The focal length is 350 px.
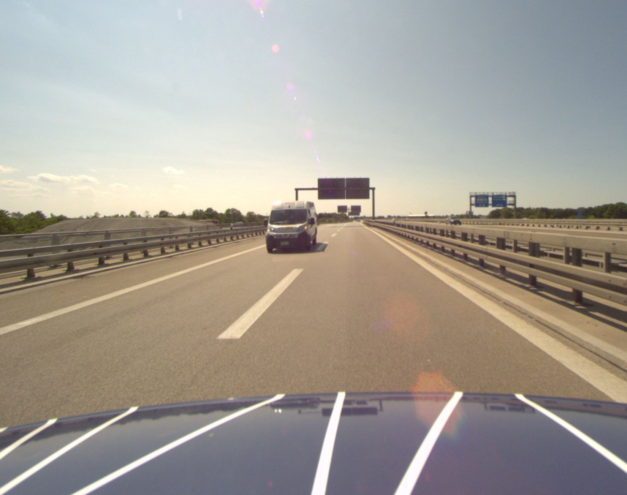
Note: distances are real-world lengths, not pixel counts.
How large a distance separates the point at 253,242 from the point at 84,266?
1204 cm

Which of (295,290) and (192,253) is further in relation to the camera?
(192,253)

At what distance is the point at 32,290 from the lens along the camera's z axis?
9.42m

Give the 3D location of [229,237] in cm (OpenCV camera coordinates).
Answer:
(-565, -77, 2443)

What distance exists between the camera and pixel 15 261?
9.76m

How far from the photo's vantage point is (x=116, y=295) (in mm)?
8621

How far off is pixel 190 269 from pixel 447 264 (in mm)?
8571

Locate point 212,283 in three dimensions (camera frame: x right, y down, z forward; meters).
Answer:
(-2.63, 0.92, 9.55)

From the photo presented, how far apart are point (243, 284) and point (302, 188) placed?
58.3 m

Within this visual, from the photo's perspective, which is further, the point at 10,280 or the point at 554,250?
the point at 10,280

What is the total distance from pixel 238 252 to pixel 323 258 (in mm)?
5751

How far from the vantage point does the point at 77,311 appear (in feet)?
23.9

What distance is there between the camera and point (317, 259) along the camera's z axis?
13.8 m

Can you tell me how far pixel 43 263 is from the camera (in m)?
10.2

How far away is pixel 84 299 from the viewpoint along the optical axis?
846 cm

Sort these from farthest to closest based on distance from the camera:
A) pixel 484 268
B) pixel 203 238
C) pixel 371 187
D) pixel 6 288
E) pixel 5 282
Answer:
pixel 371 187, pixel 203 238, pixel 5 282, pixel 6 288, pixel 484 268

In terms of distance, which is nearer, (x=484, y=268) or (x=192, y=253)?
(x=484, y=268)

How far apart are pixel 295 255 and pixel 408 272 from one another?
269 inches

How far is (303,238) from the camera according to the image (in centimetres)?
1576

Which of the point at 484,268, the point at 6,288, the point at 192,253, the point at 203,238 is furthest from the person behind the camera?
the point at 203,238

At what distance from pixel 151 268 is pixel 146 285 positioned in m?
3.84

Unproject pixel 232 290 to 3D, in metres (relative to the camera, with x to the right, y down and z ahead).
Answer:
(-1.90, 1.00, 8.58)

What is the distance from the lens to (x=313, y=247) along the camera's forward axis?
19.3 m
